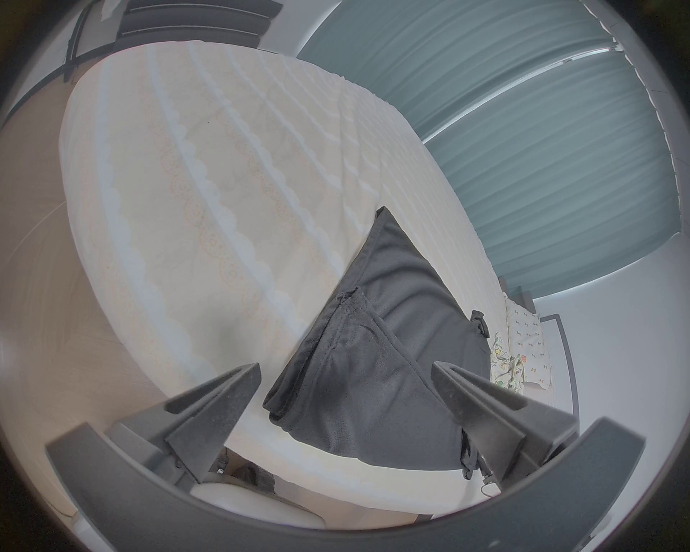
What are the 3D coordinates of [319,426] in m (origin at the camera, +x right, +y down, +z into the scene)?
(-0.019, 0.117, 0.120)

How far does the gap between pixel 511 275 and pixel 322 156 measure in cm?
204.8

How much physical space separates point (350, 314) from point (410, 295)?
0.421ft

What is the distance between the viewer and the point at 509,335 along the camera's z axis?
3.194 feet

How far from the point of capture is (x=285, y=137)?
208 millimetres

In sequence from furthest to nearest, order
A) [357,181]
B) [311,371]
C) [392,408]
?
1. [357,181]
2. [392,408]
3. [311,371]

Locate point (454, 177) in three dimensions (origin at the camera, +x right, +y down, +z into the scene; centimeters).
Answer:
(89.3, -79.6, 126.4)

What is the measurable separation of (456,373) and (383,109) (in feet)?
3.36

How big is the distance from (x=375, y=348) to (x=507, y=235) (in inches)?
71.24

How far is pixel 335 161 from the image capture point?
0.26 m

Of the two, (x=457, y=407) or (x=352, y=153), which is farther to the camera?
(x=352, y=153)

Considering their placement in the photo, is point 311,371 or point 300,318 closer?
point 311,371

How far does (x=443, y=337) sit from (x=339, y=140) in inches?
15.62

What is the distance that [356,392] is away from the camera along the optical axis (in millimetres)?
151

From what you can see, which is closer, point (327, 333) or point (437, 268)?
point (327, 333)

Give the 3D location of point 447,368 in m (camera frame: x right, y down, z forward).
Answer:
(0.052, 0.046, 0.080)

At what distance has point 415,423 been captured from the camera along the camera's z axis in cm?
19.0

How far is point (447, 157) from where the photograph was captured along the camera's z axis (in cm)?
119.8

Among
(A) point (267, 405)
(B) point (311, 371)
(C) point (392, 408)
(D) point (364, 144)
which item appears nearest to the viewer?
(A) point (267, 405)

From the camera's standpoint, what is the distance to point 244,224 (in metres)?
0.14

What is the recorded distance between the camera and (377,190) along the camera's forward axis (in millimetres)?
308

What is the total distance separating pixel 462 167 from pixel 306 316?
1667 millimetres

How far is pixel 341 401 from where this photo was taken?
13.8 cm
